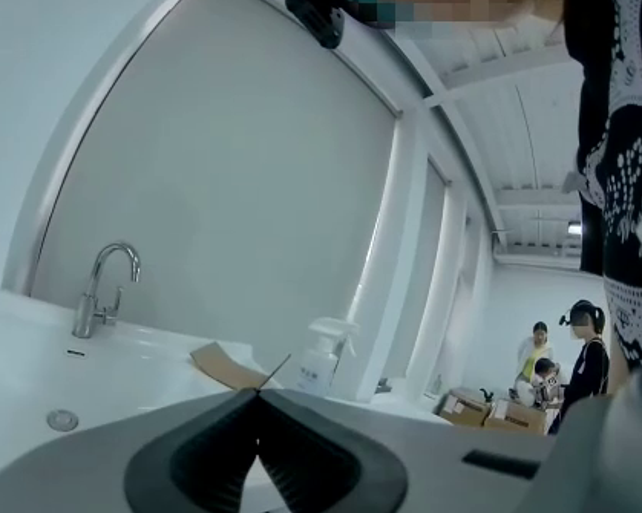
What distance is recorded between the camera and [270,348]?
3.349ft

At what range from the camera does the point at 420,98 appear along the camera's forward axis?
1682 mm

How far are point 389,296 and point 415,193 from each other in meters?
0.72

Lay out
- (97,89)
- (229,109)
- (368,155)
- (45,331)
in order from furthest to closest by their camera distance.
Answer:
(368,155) → (229,109) → (97,89) → (45,331)

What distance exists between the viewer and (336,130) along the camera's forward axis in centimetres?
126.7

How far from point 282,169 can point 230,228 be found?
0.38 meters

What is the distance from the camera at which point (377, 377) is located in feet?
4.49

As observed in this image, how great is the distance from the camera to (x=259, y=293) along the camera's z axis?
0.96 m

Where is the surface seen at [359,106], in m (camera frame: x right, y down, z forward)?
(0.291, -0.976, 1.428)

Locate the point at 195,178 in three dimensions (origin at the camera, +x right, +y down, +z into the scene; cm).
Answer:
(-44.6, -30.2, 74.5)

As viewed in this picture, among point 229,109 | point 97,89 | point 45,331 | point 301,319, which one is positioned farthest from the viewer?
point 301,319

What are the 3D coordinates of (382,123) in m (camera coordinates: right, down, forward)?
(0.476, -0.953, 1.606)

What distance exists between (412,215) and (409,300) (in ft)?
2.57

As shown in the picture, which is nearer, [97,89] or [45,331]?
[45,331]

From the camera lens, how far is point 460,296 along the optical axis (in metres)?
2.72

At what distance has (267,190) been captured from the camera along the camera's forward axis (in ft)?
3.17

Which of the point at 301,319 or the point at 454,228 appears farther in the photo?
the point at 454,228

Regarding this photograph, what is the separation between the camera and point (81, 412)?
0.25 m

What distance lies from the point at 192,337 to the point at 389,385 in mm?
1962

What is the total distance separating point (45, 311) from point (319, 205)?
1174 millimetres

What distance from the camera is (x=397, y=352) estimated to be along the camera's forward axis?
6.313 feet

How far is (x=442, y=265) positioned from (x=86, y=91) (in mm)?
2688
